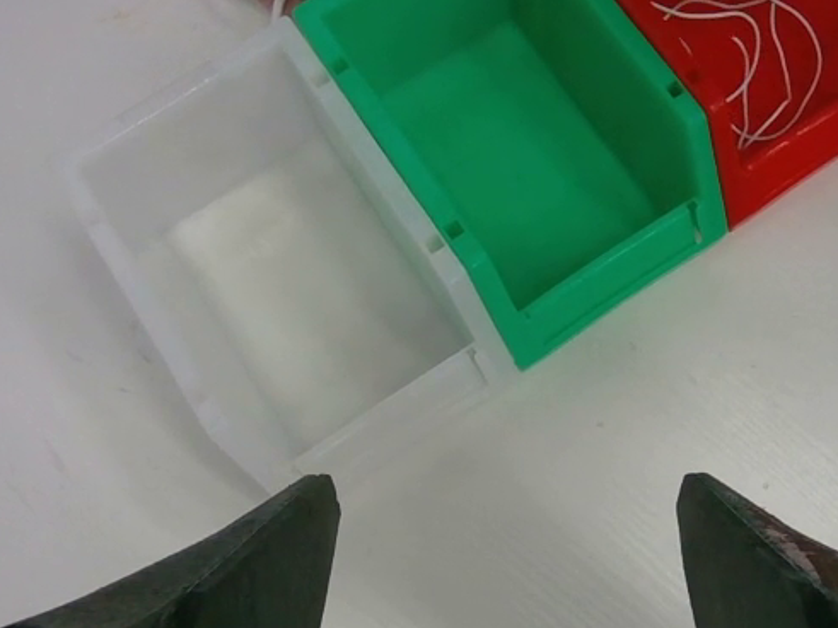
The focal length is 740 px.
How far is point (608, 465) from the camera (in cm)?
36.4
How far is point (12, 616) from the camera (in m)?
0.35
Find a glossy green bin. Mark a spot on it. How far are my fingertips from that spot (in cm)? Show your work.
Where the fingertips would meet: pixel (505, 487), depth ≈ 14.9 cm
Glossy green bin: pixel (531, 115), depth ≈ 39.1 cm
Ahead = object depth - fingertip depth = 39.1 - 14.9 = 24.2 cm
Right of the fingertips ≈ 1.1 cm
Down from the fingertips ≈ -16.7 cm
Distance = sqrt(ahead^2 + right^2 + down^2) = sqrt(24.2^2 + 1.1^2 + (-16.7)^2) = 29.4 cm
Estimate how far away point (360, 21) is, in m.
0.33
